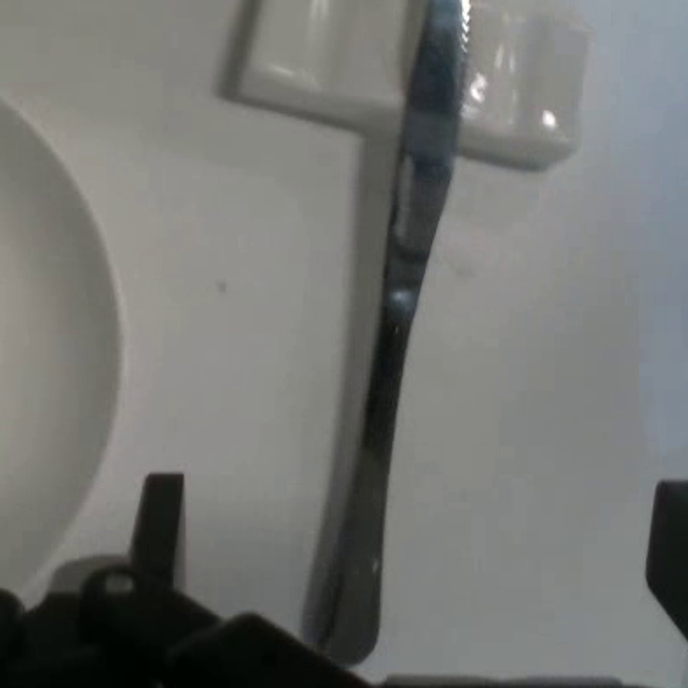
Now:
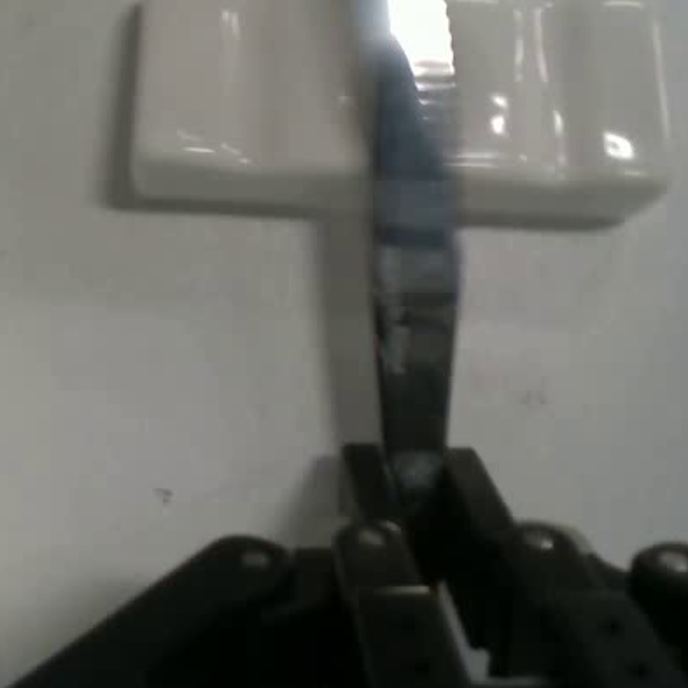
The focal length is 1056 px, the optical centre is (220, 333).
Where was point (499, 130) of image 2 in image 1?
[477, 96]
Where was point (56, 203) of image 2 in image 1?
[189, 89]
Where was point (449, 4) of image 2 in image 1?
[471, 7]
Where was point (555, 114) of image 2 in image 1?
[514, 91]
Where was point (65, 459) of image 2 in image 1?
[168, 253]
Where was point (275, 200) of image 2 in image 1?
[330, 113]
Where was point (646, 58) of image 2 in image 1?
[581, 66]
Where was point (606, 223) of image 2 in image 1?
[536, 168]
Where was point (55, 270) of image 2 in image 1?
[181, 132]
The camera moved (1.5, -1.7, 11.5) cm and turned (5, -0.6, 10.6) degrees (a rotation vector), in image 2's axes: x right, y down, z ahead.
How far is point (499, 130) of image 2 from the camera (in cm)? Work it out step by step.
Match in image 1: (477, 96)
Lens distortion: small
Corrected for the turn = (477, 96) rotated by (-5, 0.6, -10.6) degrees = (445, 147)
Disparity in x = 445 - 499 = -54 px
Pixels from centre = 445 - 220 = 225 px
Depth = (focal length · move right - pixels from centre · move ahead) / disparity = (1056 · 1.5 - 225 · 11.5) / (-54) = (1584 - 2587.5) / (-54) = -1003.5 / (-54) = 18.6 cm
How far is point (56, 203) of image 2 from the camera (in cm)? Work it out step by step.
Match in image 1: (189, 89)
Lens distortion: small
Corrected for the turn = (189, 89) rotated by (-5, 0.6, -10.6) degrees = (165, 193)
Disparity in x = 165 - 56 = 109 px
Pixels from centre = 165 - 220 = -55 px
Depth = (focal length · move right - pixels from centre · move ahead) / disparity = (1056 · 1.5 - (-55) · 11.5) / 109 = (1584 - (-632.5)) / 109 = 2216.5 / 109 = 20.3 cm
